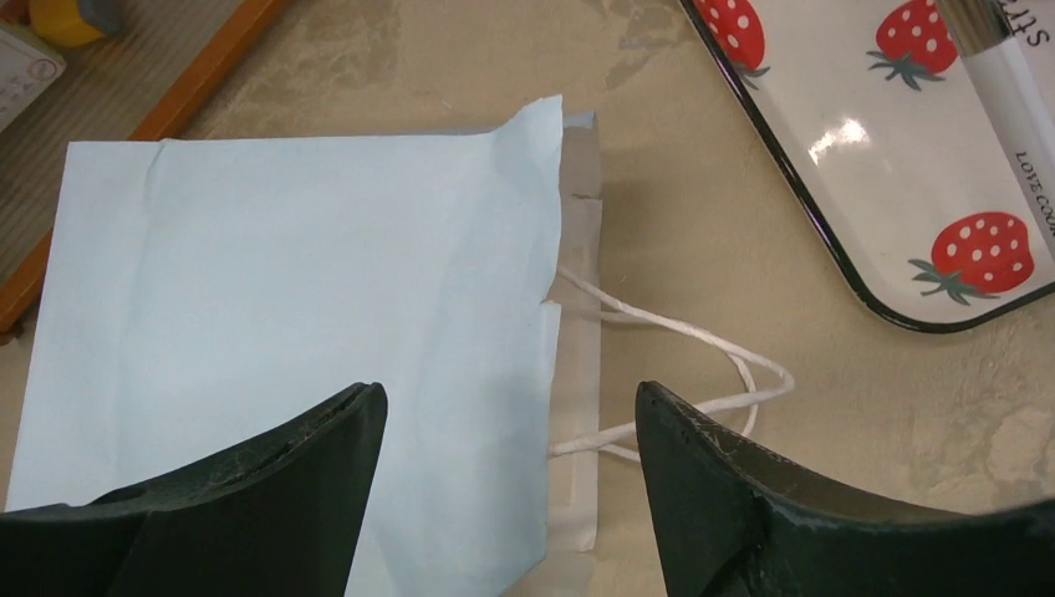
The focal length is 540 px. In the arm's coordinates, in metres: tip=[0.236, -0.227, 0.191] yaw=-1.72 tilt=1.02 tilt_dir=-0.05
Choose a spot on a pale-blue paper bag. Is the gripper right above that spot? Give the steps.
Pale-blue paper bag: at (286, 300)
Where the gripper would land: (530, 392)
Error right in the image ≈ -0.116 m
Error up in the image ≈ 0.040 m
Image right, in the arm's axes = (cos(yaw), sin(yaw)) = (cos(-1.72), sin(-1.72)) = (-0.149, -0.989)
Image up, in the arm's axes = (-sin(yaw), cos(yaw)) = (0.989, -0.149)
Move = error right × image right + error up × image up = -0.116 × (-0.149, -0.989) + 0.040 × (0.989, -0.149) = (0.057, 0.109) m
Goal = tip + move = (0.236, -0.227) + (0.057, 0.109) = (0.293, -0.118) m
Length of the move = √(0.057² + 0.109²) = 0.123 m
Lined up (within 0.02 m)? 0.123 ≥ 0.02, so no
